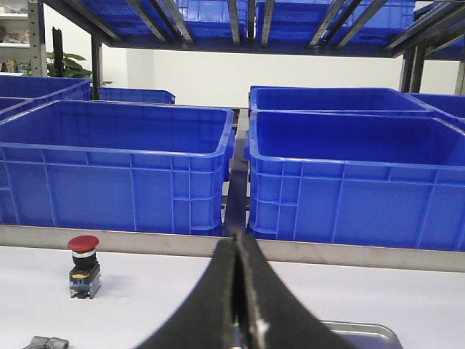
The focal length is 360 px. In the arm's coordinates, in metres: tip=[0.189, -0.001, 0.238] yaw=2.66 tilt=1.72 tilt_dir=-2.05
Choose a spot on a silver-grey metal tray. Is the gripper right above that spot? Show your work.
Silver-grey metal tray: at (365, 336)
Spot straight below the gripper: below the image
Gap right in the image ≈ 0.153 m
Gap up in the image ≈ 0.266 m
Image right, in the arm's axes = (cos(yaw), sin(yaw)) = (cos(2.66), sin(2.66)) = (-0.886, 0.463)
Image up, in the arm's axes = (-sin(yaw), cos(yaw)) = (-0.463, -0.886)
Move = gap right · image right + gap up · image up = 0.153 · (-0.886, 0.463) + 0.266 · (-0.463, -0.886) = (-0.259, -0.165) m
Target = tip + move = (0.189, -0.001) + (-0.259, -0.165) = (-0.070, -0.166) m
Length of the move = √((-0.259)² + (-0.165)²) = 0.307 m
Lined up (within 0.02 m)? 0.307 ≥ 0.02, so no
